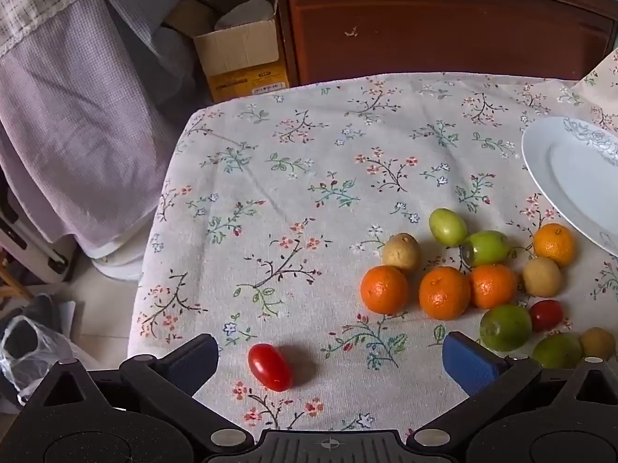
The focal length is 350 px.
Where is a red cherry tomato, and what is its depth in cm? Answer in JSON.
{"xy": [269, 367], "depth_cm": 18.2}
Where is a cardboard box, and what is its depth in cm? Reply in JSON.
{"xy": [241, 60], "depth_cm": 44.8}
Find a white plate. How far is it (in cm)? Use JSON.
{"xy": [600, 184], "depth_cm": 26.6}
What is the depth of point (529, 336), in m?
0.180
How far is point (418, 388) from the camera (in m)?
0.186
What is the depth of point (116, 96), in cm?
37.7
